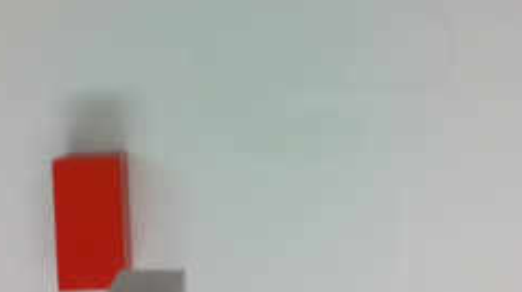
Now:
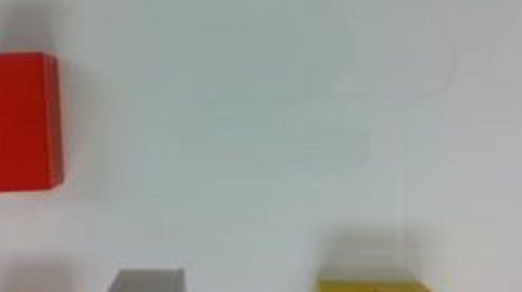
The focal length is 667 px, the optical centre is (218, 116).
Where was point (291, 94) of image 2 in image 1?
[352, 186]
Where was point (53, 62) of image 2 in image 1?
[124, 157]
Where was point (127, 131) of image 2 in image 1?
[194, 222]
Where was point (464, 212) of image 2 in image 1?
out of view
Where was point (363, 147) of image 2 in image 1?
[422, 236]
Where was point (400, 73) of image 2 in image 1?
[458, 165]
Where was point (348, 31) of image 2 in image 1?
[408, 126]
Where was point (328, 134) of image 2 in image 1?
[388, 224]
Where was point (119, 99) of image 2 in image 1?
[186, 191]
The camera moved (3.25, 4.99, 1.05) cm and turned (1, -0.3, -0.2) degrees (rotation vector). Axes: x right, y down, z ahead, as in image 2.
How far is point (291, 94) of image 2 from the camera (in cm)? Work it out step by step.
Match in image 1: (352, 186)
Lens distortion: small
Corrected for the turn = (352, 186) rotated by (-1, 0.3, 0.2) degrees = (356, 198)
Shift in y = 198 - 94 = 104 px
Pixels from centre = 198 - 116 = 82 px
Depth = (focal length · move down - pixels from centre · move ahead) / shift = (667 · 4.99 - 82 · 1.05) / 104 = (3328.33 - 86.1) / 104 = 3242.23 / 104 = 31.2 cm
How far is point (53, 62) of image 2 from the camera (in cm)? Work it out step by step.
Match in image 1: (124, 157)
Lens distortion: small
Corrected for the turn = (124, 157) rotated by (-1, 0.3, 0.2) degrees = (127, 168)
Shift in y = 168 - 62 = 106 px
Pixels from centre = 168 - 116 = 52 px
Depth = (focal length · move down - pixels from centre · move ahead) / shift = (667 · 4.99 - 52 · 1.05) / 106 = (3328.33 - 54.6) / 106 = 3273.73 / 106 = 30.9 cm
